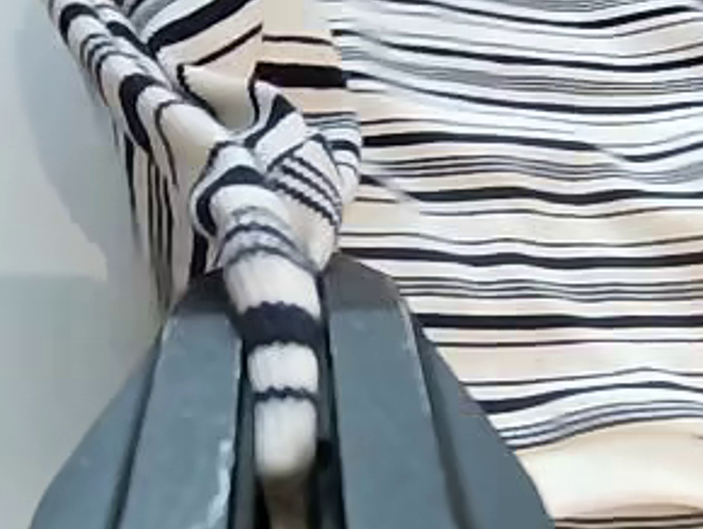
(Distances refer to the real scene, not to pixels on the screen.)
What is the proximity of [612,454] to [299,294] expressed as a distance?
132 millimetres

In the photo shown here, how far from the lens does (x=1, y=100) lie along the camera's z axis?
185 mm

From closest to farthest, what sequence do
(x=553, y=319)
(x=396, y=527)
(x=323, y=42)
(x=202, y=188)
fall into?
1. (x=396, y=527)
2. (x=202, y=188)
3. (x=323, y=42)
4. (x=553, y=319)

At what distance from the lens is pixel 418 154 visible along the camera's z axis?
20.9 cm

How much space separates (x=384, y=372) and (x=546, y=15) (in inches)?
9.19

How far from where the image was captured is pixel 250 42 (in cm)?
12.3

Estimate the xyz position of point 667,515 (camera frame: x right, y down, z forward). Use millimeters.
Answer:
(73, 58, 180)

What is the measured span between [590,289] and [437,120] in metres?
0.064

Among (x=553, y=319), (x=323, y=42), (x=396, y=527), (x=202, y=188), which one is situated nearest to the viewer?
(x=396, y=527)

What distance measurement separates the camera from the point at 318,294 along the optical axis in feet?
0.256

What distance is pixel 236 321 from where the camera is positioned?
7.3cm

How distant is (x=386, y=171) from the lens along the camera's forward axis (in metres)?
0.202

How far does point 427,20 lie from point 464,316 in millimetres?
114

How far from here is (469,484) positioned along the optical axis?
0.064 meters

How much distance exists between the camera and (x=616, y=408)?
0.616 feet

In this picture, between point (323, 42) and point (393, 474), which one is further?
point (323, 42)

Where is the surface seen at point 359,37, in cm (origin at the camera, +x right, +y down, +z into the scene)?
(0.3, -7.2, 23.1)

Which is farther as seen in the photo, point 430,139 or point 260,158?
point 430,139

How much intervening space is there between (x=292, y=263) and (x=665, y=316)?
161mm

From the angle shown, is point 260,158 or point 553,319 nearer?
point 260,158

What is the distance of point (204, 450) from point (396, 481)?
0.016 m

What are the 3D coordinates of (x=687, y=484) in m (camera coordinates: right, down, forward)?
(0.079, 0.052, 0.184)

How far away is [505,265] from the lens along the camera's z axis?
0.655ft
